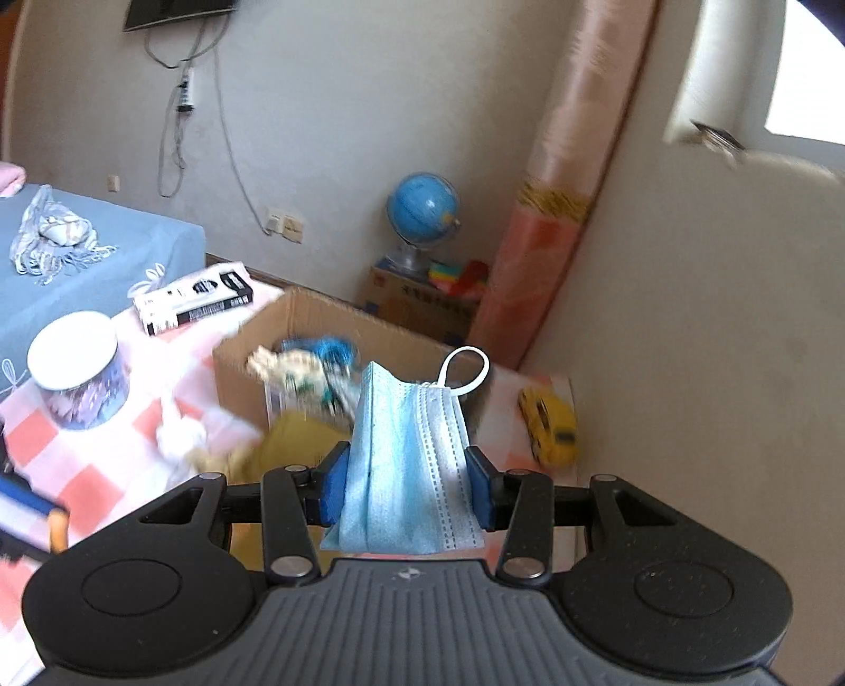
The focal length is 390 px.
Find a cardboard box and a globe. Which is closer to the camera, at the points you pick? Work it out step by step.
Cardboard box: at (300, 313), depth: about 41.5 cm
Globe: at (423, 206), depth: about 100.4 cm
Compare the depths: 41.5 < 100.4
Closer to the camera: cardboard box
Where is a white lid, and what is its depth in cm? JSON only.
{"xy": [80, 349], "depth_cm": 25.8}
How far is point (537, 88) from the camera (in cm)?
90.5
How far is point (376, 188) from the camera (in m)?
1.20
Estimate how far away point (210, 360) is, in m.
0.39
